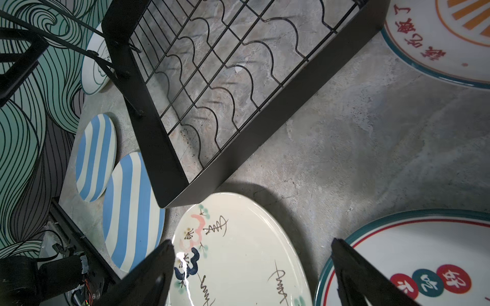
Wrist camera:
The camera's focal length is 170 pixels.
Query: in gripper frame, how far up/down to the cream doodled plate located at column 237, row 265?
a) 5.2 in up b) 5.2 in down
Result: b)
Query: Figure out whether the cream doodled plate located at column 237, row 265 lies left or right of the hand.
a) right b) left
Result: b)
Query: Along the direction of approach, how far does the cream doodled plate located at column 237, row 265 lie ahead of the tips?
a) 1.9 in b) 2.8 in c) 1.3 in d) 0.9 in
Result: b)
